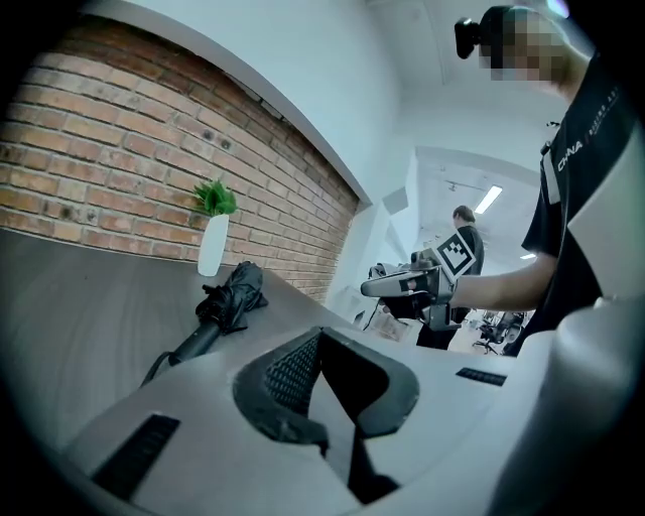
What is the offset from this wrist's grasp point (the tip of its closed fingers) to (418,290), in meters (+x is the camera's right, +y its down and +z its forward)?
(0.147, 0.004, 0.106)

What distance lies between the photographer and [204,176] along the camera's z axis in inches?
16.18

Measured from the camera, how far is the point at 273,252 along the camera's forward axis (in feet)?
2.484

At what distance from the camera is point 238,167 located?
493 mm

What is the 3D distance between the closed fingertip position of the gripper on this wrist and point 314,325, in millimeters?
328

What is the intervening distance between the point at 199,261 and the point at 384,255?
7.385 ft

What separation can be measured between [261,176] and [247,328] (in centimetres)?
57.7

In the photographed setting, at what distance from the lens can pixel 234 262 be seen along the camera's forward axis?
1.982 feet

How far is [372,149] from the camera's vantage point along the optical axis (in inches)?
37.39

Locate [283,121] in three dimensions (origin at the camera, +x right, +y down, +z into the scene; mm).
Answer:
(-171, -603, 546)

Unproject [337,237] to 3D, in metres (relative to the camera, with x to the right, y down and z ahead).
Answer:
(0.121, -0.138, 1.186)

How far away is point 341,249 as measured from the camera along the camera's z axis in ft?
4.271

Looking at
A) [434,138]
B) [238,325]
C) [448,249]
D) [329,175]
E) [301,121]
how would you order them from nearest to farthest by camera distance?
[448,249] → [238,325] → [301,121] → [329,175] → [434,138]

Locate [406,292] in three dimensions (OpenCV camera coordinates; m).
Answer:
(0.133, 0.059, 0.216)

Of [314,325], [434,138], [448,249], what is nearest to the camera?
[448,249]

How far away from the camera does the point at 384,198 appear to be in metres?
1.180

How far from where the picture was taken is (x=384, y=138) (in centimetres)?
104.5

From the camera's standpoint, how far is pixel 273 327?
0.328 metres

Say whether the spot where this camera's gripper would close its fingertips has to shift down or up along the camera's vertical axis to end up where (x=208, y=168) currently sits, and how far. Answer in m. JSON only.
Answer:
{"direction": "up", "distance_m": 0.350}

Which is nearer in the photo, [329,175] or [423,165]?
[329,175]

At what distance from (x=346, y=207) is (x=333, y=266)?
1.640ft

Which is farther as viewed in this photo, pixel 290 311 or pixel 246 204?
pixel 246 204

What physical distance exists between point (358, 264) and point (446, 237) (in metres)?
1.037

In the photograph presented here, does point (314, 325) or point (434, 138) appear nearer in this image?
point (314, 325)

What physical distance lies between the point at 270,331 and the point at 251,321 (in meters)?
0.049

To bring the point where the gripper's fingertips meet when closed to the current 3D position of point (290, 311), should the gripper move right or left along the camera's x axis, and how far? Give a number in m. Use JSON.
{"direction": "left", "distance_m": 0.100}

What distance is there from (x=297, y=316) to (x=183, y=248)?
18.15 inches
